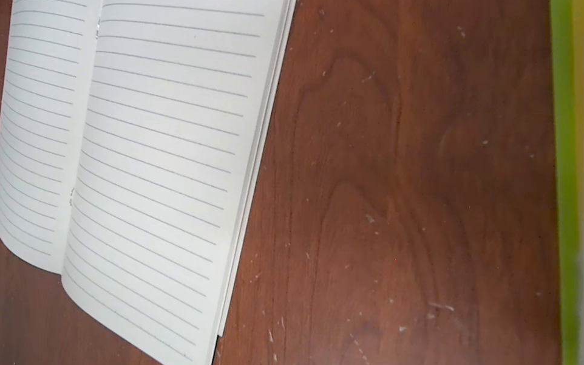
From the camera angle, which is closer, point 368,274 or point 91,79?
point 368,274

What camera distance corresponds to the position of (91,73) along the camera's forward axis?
0.240 meters

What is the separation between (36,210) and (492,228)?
28.1 centimetres

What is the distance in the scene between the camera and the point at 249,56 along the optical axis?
0.181 meters

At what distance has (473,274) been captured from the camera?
0.133 meters

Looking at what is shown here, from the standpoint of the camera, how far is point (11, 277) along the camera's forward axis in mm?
299

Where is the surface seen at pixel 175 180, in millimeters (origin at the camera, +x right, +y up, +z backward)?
(-60, 1, -202)

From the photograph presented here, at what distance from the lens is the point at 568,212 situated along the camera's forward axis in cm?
11.9

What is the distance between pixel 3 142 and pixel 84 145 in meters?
0.116

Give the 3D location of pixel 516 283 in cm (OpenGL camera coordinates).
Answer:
(6.4, -2.8, -12.7)

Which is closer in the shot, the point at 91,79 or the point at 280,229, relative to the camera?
the point at 280,229

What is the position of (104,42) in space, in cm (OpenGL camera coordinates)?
(-11.1, 7.7, -23.2)

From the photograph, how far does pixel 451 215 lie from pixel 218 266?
3.97 inches

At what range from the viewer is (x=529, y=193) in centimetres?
12.7

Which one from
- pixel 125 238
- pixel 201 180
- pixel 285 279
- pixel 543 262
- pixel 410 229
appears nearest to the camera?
pixel 543 262

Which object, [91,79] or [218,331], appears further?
[91,79]

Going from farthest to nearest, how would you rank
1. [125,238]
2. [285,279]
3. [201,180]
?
[125,238]
[201,180]
[285,279]

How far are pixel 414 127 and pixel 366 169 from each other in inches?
0.83

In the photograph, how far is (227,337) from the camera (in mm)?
183

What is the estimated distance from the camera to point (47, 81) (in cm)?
26.3

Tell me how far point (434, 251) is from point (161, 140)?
0.139 metres

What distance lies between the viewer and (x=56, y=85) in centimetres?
25.8

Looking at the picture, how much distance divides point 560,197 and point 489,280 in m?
0.029
